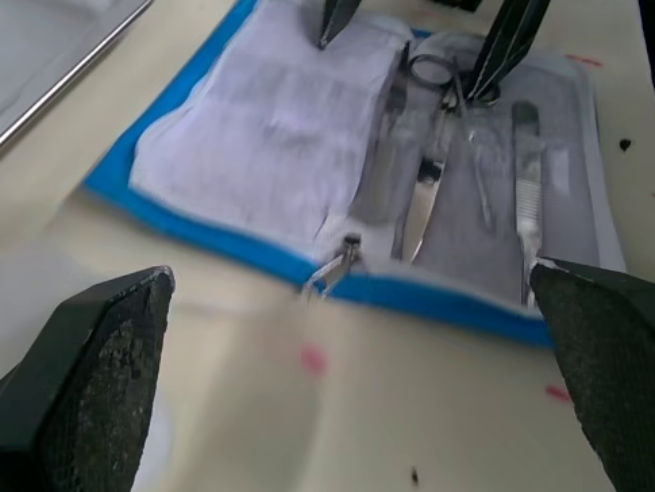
In camera coordinates, the spot at pixel (195, 0) has a depth of 0.271 m.
The distance between the lens and the spot at pixel (432, 476) is 0.150 m.
Of the two, the spot at pixel (215, 61) and the spot at pixel (73, 353), the farther is the spot at pixel (215, 61).
The vector from the spot at pixel (215, 61) to the spot at pixel (277, 180) has a length of 0.077 m.
The spot at pixel (303, 465) sits 0.149 m from the camera.
Going straight from the spot at pixel (73, 353) to the spot at pixel (303, 465) covers 0.100 m.
The segment joining the spot at pixel (226, 135) and the spot at pixel (432, 476) has a length of 0.142 m.
The distance from the camera to the spot at pixel (277, 180) is 0.201 m.
